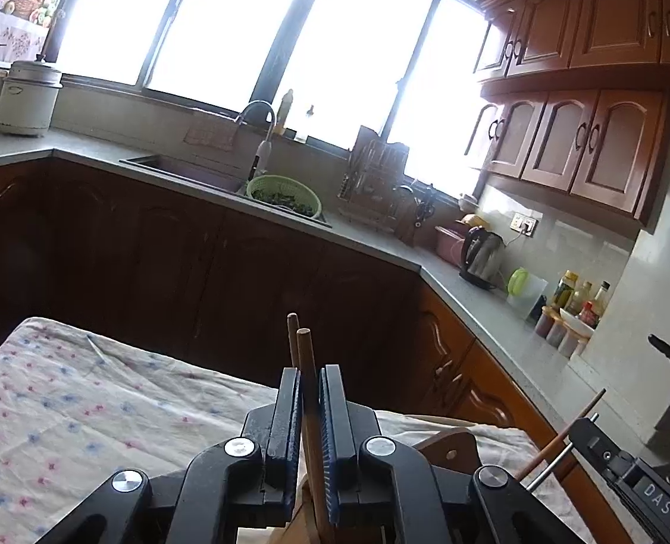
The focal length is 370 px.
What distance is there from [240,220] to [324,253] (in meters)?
0.308

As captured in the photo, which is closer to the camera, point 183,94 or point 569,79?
point 569,79

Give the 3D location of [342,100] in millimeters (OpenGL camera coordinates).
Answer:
(52, 908, -1797)

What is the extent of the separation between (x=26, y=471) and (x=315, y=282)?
3.727ft

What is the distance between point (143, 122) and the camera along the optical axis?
150.4 cm

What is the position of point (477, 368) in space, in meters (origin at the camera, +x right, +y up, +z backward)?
(0.366, -0.241, -0.864)

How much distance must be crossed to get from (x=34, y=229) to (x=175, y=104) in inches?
34.55

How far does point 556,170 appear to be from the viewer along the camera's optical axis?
43.77 inches

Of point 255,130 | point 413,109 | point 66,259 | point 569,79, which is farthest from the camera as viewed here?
point 413,109

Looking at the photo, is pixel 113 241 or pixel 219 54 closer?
pixel 113 241

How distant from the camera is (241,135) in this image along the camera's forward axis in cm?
158.7

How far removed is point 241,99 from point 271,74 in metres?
0.209

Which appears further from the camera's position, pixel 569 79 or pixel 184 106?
pixel 184 106

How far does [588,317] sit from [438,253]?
2.857ft

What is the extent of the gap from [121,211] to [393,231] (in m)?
1.158

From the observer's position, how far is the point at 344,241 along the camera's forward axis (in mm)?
1261

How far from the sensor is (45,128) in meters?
1.077

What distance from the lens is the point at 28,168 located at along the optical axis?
868mm

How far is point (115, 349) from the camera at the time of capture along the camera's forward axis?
367 millimetres

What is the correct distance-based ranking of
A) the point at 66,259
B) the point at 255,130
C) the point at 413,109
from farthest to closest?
the point at 413,109, the point at 255,130, the point at 66,259

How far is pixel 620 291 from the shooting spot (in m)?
0.799

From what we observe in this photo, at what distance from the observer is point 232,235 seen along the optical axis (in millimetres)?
1201

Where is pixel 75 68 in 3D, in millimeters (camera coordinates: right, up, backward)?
(-1438, 1187, -1462)
